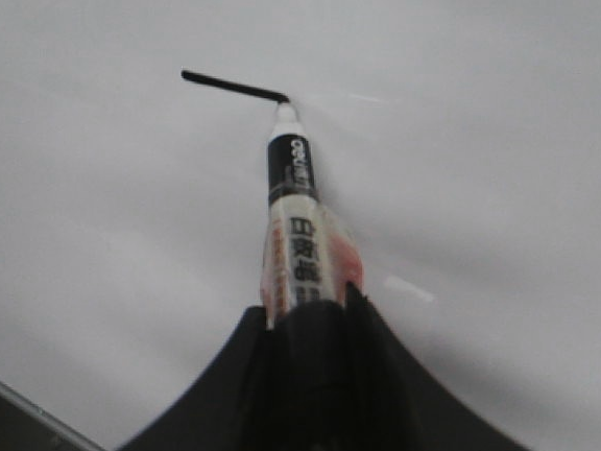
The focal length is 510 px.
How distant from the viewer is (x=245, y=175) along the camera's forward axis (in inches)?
8.23

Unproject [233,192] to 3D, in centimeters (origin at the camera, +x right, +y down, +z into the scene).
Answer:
(-2.8, -1.4, 21.7)

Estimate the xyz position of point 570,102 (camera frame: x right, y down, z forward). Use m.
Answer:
(0.075, -0.034, 0.143)

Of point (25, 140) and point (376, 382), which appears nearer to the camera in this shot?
point (376, 382)

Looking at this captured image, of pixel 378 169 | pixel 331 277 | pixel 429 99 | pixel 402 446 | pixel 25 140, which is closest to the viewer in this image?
pixel 402 446

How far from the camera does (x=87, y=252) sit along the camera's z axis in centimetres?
28.4

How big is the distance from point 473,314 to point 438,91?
8.5cm

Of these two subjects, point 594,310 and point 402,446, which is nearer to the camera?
point 402,446

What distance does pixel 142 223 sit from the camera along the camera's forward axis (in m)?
0.25

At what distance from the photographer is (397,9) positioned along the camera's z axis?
0.15 m

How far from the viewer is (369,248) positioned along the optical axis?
199 mm

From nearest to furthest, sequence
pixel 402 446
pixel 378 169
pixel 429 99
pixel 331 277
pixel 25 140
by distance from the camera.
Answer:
1. pixel 402 446
2. pixel 331 277
3. pixel 429 99
4. pixel 378 169
5. pixel 25 140

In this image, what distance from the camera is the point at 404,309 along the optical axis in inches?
8.12

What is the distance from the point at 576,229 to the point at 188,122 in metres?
0.15

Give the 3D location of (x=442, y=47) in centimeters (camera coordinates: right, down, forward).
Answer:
(4.2, -5.2, 15.0)

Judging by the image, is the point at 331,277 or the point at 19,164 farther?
the point at 19,164

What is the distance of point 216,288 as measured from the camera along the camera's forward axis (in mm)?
252

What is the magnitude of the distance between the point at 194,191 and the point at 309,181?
0.09 m

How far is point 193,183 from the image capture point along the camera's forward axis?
0.22 m

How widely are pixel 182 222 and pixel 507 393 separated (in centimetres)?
15.5

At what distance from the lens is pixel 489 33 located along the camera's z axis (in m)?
0.14

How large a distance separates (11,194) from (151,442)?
0.27 meters

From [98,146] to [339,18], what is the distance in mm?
135
